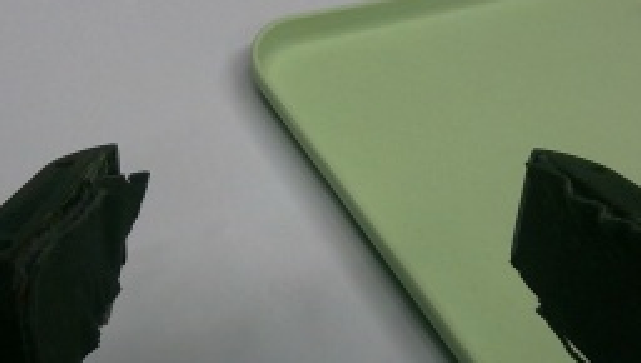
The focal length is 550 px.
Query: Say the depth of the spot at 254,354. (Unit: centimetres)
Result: Roughly 16.6 centimetres
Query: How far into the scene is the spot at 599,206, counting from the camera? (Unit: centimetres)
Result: Roughly 8.5 centimetres
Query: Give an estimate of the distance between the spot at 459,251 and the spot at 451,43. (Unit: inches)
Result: Roughly 5.1 inches
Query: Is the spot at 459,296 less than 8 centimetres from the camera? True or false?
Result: False
